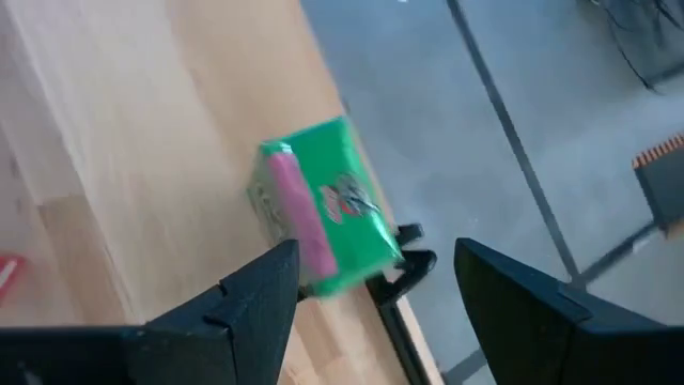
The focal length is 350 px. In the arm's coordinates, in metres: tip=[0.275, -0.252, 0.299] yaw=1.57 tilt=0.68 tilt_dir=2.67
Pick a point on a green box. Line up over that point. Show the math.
Green box: at (320, 209)
Going straight down, the gripper lands at: (343, 257)
Gap right in the image ≈ -0.010 m
Gap up in the image ≈ 0.020 m
Image right, in the arm's axes = (cos(yaw), sin(yaw)) = (cos(1.57), sin(1.57)) = (0.001, 1.000)
Image up, in the arm's axes = (-sin(yaw), cos(yaw)) = (-1.000, 0.001)
Move = gap right × image right + gap up × image up = -0.010 × (0.001, 1.000) + 0.020 × (-1.000, 0.001) = (-0.020, -0.010) m
Goal = tip + move = (0.275, -0.252) + (-0.020, -0.010) = (0.255, -0.262) m
Length of the move = √((-0.020)² + (-0.010)²) = 0.022 m
Lined up to begin with (within 0.02 m)? 0.022 ≥ 0.02, so no
